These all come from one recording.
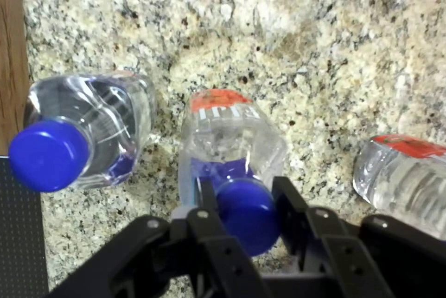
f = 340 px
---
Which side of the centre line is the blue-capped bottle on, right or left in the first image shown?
left
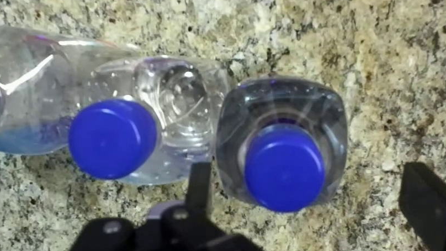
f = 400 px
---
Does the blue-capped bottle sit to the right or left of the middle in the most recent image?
left
